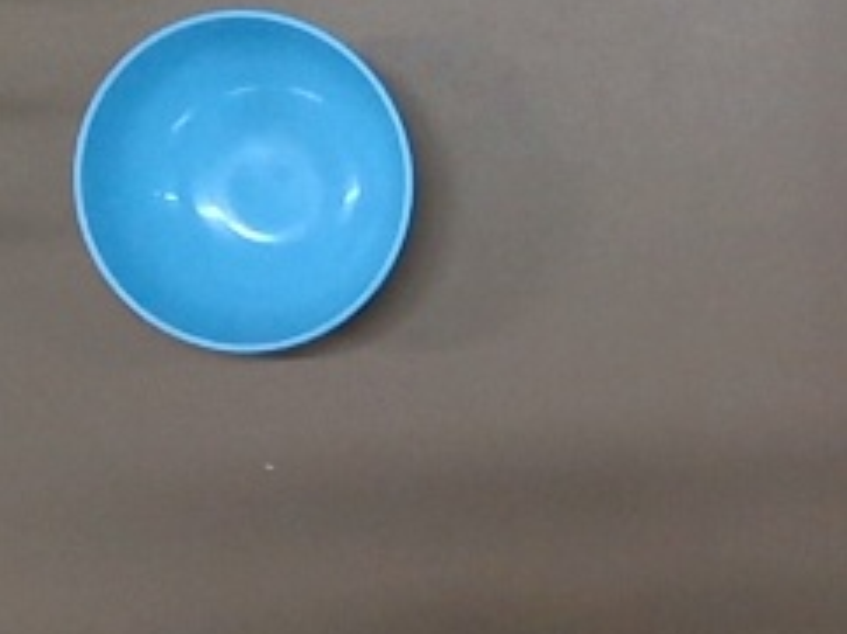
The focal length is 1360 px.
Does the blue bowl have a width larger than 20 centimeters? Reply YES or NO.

NO

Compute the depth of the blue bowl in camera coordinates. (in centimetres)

56.9

